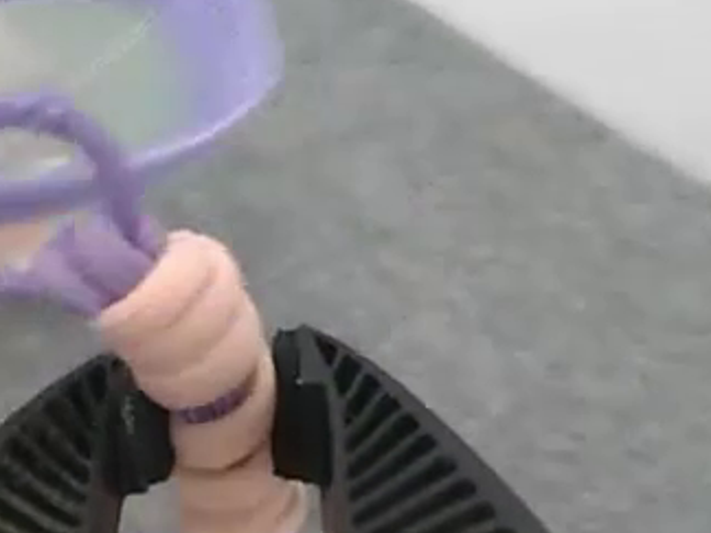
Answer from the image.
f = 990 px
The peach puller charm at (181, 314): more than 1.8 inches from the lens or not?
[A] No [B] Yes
[B] Yes
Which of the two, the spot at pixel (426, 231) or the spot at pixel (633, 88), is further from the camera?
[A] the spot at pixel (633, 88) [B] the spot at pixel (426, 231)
[A] the spot at pixel (633, 88)
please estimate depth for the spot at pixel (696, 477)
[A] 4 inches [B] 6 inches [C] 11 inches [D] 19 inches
[D] 19 inches
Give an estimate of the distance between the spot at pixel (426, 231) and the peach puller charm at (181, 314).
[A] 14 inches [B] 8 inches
[A] 14 inches
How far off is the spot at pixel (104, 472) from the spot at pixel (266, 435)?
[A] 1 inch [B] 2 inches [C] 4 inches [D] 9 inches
[A] 1 inch
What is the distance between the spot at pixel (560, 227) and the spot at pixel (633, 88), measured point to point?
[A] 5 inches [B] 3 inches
[A] 5 inches
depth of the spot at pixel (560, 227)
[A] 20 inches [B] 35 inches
[A] 20 inches
